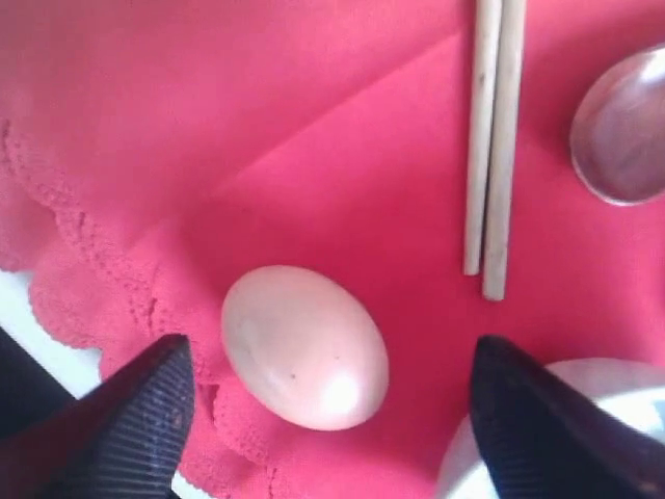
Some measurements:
the dark spoon left or right of hand: Right.
forward gap from the jaw tips along the tool axis to the dark spoon: 0.047 m.
Up/down to aim the fingers at the dark spoon (camera frame): Up.
